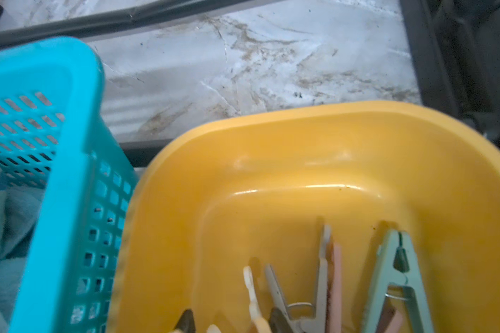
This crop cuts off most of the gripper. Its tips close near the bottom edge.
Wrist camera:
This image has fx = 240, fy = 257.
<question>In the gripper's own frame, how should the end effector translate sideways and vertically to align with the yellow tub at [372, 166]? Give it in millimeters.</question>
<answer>Shift 80 mm right and 36 mm up.</answer>
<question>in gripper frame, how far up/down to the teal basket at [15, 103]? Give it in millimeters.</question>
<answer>Shift 66 mm up.</answer>
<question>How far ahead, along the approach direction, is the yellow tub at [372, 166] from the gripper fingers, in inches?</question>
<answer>2.6 in ahead.</answer>
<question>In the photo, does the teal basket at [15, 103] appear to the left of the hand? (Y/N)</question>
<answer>Y</answer>
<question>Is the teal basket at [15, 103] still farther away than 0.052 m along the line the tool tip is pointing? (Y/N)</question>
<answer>Y</answer>
